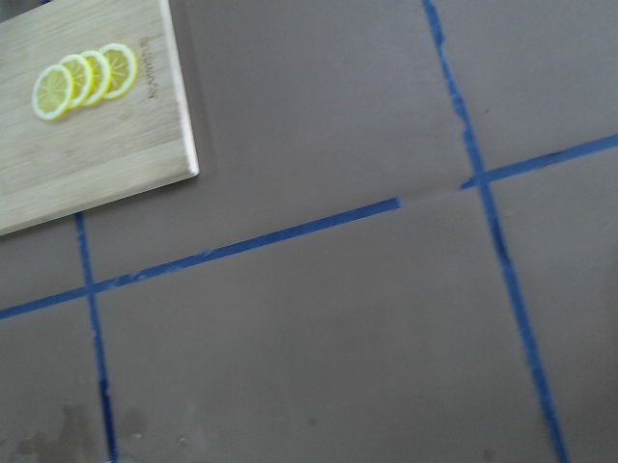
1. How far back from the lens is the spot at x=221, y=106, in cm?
45.3cm
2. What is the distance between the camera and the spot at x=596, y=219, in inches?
14.5in
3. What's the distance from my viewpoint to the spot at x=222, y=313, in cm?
42.6cm
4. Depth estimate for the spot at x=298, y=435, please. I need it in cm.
39.8cm
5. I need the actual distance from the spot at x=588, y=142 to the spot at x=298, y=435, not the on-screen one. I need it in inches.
14.0in
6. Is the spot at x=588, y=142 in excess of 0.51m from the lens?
No
